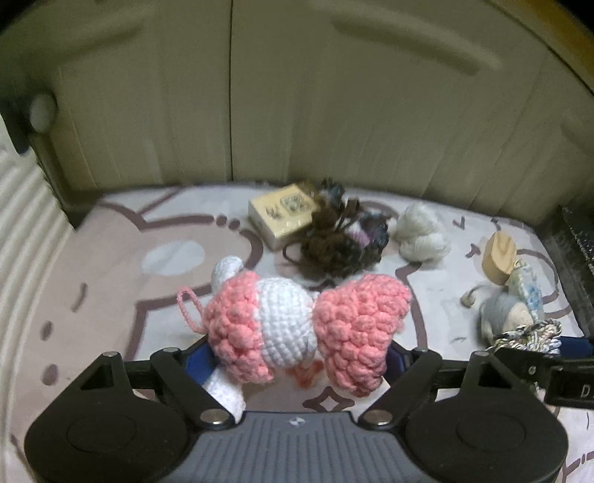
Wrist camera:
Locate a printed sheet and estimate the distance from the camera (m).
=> x=111, y=268, 0.211 meters
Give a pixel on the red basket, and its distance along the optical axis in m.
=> I don't see any red basket in this image.
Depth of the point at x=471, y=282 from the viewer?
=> ~0.249 meters
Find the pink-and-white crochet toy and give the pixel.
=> x=304, y=327
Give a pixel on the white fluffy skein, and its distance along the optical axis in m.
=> x=419, y=237, 0.259 meters
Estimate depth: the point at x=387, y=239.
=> ~0.260 meters
